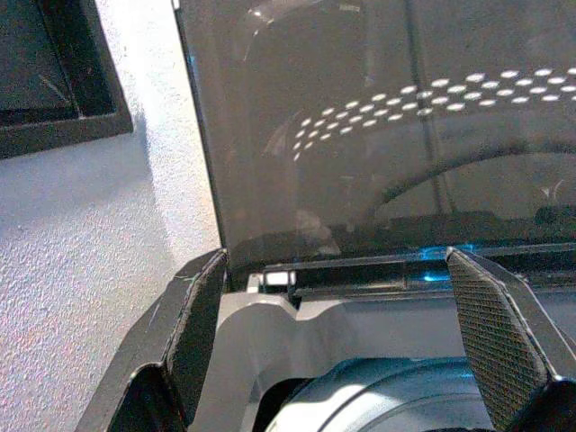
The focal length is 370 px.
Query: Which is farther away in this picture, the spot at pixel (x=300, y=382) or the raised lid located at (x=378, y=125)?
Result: the spot at pixel (x=300, y=382)
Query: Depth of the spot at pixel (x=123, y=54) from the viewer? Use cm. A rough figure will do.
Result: about 42 centimeters
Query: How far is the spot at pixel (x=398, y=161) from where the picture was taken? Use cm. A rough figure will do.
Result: about 30 centimeters
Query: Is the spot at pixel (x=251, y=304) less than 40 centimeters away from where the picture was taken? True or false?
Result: true
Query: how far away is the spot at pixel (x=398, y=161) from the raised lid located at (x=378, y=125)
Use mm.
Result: about 33 millimeters
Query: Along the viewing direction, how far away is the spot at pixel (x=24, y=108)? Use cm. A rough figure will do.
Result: about 31 centimeters
